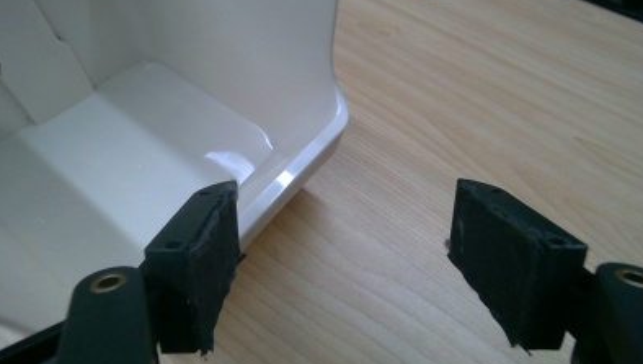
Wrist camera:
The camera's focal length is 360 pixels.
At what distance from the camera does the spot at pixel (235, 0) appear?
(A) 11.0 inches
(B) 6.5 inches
B
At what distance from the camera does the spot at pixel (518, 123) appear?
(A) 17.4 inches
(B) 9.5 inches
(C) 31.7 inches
B
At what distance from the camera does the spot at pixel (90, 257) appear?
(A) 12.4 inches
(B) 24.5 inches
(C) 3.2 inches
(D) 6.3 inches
D
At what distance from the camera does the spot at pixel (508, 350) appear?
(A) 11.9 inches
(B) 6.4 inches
B
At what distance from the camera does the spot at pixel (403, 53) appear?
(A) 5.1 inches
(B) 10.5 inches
B
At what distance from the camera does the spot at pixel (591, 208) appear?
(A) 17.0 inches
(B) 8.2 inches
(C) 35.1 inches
B
